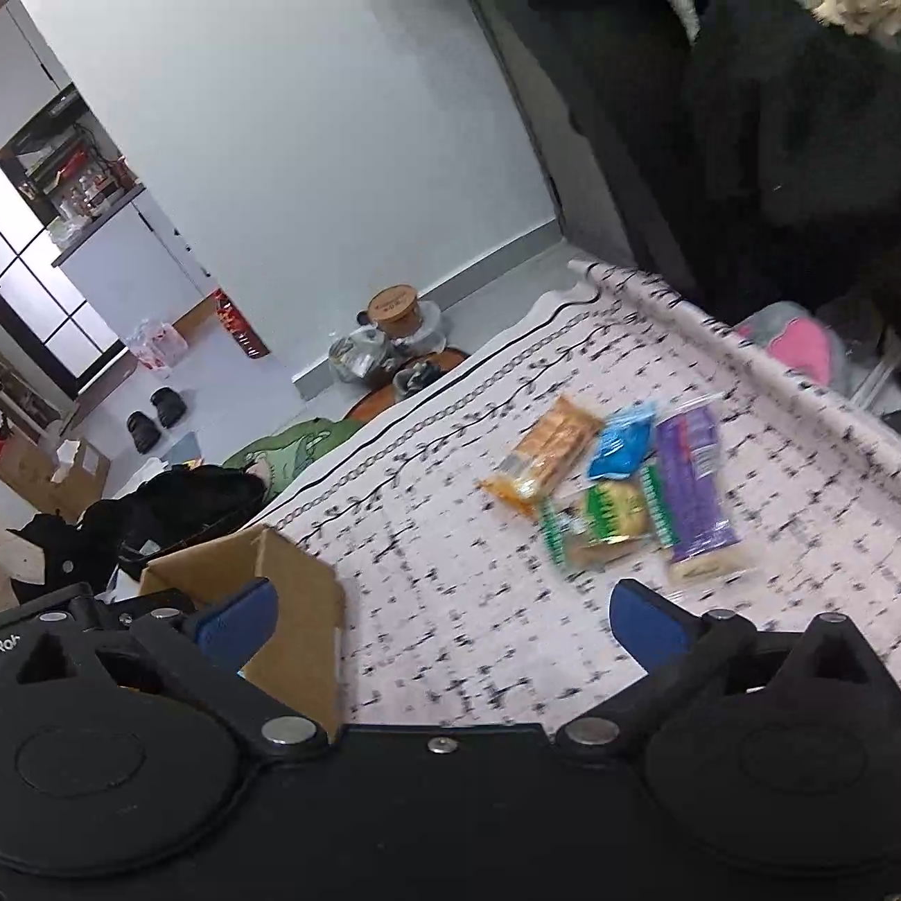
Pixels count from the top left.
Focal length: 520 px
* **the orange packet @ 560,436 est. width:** 4.2 cm
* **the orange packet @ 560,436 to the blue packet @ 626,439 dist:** 4.9 cm
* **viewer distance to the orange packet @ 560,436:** 36.5 cm
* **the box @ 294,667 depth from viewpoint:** 30.3 cm
